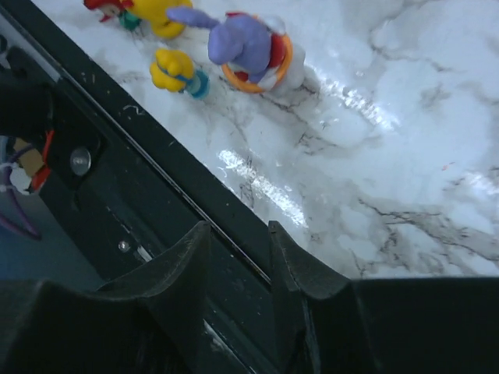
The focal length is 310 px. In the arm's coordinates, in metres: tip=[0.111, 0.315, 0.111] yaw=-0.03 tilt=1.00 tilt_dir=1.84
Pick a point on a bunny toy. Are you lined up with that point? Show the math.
Bunny toy: at (259, 58)
Where the gripper would land, going straight down: (293, 221)
Gap right in the image ≈ 0.002 m
Gap up in the image ≈ 0.095 m
Image right, in the arm's axes = (cos(yaw), sin(yaw)) = (cos(-0.03), sin(-0.03)) = (1.000, -0.030)
Image up, in the arm's axes = (-sin(yaw), cos(yaw)) = (0.030, 1.000)
Move = gap right × image right + gap up × image up = 0.002 × (1.000, -0.030) + 0.095 × (0.030, 1.000) = (0.005, 0.095) m
New position = tip + move = (0.111, 0.315) + (0.005, 0.095) = (0.116, 0.410) m
Distance to move = √(0.005² + 0.095²) = 0.095 m
Lined up (within 0.02 m)? 0.095 ≥ 0.02, so no
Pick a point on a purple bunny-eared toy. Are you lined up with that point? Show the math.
Purple bunny-eared toy: at (239, 42)
Where the gripper would land, going straight down: (293, 221)
Gap right in the image ≈ 0.004 m
Gap up in the image ≈ 0.090 m
Image right, in the arm's axes = (cos(yaw), sin(yaw)) = (cos(-0.03), sin(-0.03)) = (1.000, -0.030)
Image up, in the arm's axes = (-sin(yaw), cos(yaw)) = (0.030, 1.000)
Move = gap right × image right + gap up × image up = 0.004 × (1.000, -0.030) + 0.090 × (0.030, 1.000) = (0.007, 0.090) m
New position = tip + move = (0.111, 0.315) + (0.007, 0.090) = (0.118, 0.405) m
Distance to move = √(0.007² + 0.090²) = 0.090 m
Lined up (within 0.02 m)? 0.090 ≥ 0.02, so no
